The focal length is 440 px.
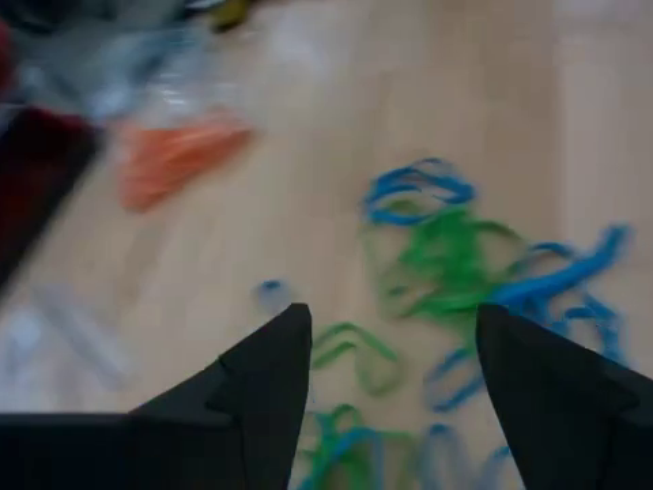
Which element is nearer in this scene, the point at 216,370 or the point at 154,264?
the point at 216,370

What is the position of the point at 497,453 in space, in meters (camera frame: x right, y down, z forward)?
(0.082, 0.100, 0.203)

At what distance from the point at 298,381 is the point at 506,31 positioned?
0.384 metres

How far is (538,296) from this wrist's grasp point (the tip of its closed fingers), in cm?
15.4

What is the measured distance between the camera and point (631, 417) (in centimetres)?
5.5

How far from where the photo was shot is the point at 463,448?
21.0 centimetres

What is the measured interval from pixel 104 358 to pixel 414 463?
24.3 cm

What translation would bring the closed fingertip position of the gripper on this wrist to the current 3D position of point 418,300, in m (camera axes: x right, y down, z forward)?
(0.037, 0.013, 0.153)

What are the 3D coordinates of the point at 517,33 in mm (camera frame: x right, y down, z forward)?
(162, -180, 362)

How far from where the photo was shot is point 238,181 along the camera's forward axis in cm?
39.3

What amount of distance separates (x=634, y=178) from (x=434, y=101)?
162 mm

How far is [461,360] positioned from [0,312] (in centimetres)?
41.2

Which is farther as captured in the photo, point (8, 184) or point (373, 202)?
point (8, 184)

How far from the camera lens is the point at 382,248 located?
0.965ft

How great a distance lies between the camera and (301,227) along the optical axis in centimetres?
33.4

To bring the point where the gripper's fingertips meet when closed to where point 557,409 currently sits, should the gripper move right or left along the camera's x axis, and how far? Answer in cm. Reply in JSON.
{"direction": "right", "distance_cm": 2.0}

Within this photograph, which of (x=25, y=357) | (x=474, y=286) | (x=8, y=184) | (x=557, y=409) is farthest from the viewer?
(x=8, y=184)

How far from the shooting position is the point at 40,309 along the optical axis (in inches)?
15.73

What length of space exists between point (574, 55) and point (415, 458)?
0.310 meters

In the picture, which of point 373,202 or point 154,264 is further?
point 154,264

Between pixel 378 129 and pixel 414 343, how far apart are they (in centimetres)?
18.8

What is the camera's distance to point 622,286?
22.1 cm

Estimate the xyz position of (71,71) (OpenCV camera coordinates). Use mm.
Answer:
(-1521, -1039, 2745)

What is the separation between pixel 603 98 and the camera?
29.1 centimetres

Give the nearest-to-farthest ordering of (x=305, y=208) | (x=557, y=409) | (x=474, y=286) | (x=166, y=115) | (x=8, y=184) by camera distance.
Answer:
1. (x=557, y=409)
2. (x=474, y=286)
3. (x=305, y=208)
4. (x=166, y=115)
5. (x=8, y=184)

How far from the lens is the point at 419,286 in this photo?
266mm

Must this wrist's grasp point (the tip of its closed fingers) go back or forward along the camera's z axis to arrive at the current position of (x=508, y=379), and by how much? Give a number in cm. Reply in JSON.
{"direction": "back", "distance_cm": 2.2}
